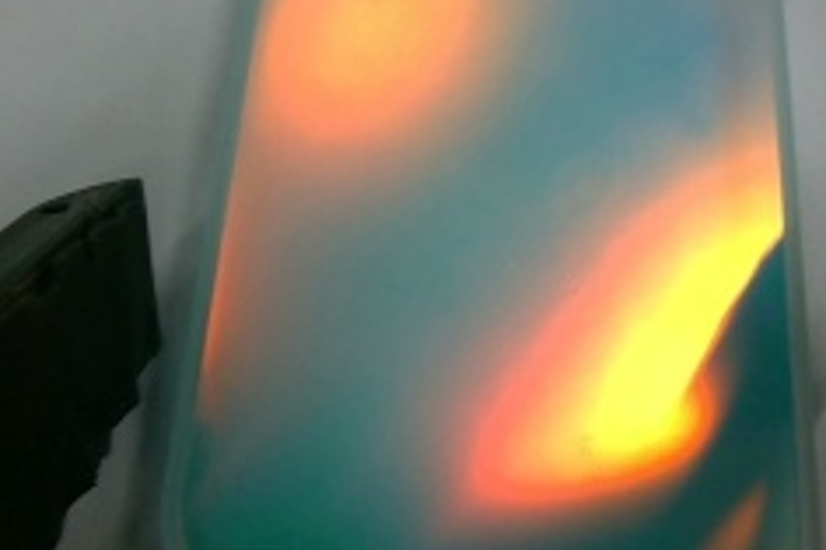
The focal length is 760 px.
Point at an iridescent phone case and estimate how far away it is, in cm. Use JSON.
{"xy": [491, 425], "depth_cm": 9.6}
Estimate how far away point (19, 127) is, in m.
0.104
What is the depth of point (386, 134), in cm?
10.7
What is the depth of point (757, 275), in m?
0.104
